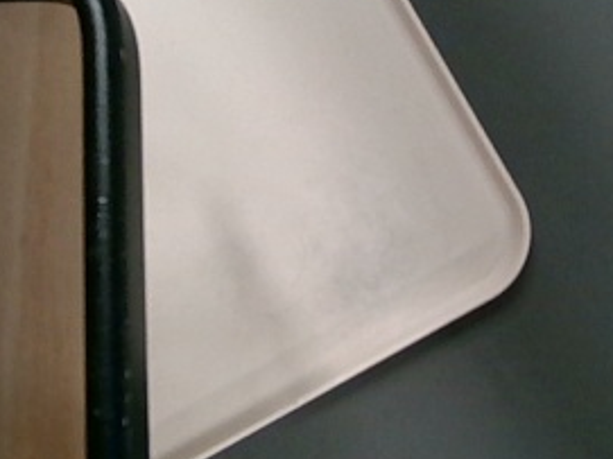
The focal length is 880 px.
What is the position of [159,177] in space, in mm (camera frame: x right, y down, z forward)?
(-67, -24, 414)

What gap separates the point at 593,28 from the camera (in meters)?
0.393

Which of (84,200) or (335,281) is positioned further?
(335,281)

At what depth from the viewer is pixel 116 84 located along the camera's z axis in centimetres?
14.7

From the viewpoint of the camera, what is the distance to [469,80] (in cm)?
39.9

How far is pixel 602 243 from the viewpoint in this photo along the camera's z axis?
38.3 centimetres

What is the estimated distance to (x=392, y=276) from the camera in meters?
0.395

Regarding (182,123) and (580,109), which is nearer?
(580,109)

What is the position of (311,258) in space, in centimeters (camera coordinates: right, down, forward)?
(0.3, 1.3, 40.1)

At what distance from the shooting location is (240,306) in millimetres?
402

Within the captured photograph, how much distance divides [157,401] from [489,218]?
0.557 ft

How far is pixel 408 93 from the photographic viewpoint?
0.403 metres

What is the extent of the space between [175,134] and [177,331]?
9.1cm

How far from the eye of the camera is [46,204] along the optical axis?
20.0cm

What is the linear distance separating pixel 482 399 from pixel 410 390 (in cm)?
3.2

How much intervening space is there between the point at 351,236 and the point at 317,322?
4.1 centimetres

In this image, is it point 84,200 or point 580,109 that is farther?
point 580,109
